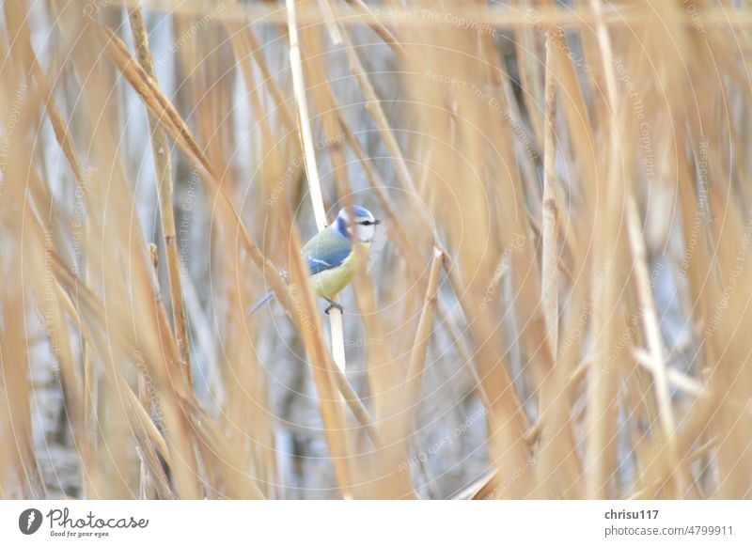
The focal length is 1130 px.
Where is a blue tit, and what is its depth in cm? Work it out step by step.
Pixel: (336, 255)
Endpoints: (250, 314), (370, 213)
Apparent size = sqrt((370 - 250)**2 + (314 - 213)**2) = 157 px
True size ~ 11.7 cm
Distance from the camera = focal length * true size / apparent size = 1130 * 11.7 / 157 = 84.2 cm
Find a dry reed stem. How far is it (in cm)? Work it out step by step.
Pixel: (164, 199)
Endpoints: (139, 7), (190, 382)
Apparent size = sqrt((190 - 139)**2 + (382 - 7)**2) = 378 px
True size ~ 23.8 cm
Distance from the camera = focal length * true size / apparent size = 1130 * 23.8 / 378 = 71.1 cm
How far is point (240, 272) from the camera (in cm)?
75.4
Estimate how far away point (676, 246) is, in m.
0.750
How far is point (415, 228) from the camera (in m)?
0.792
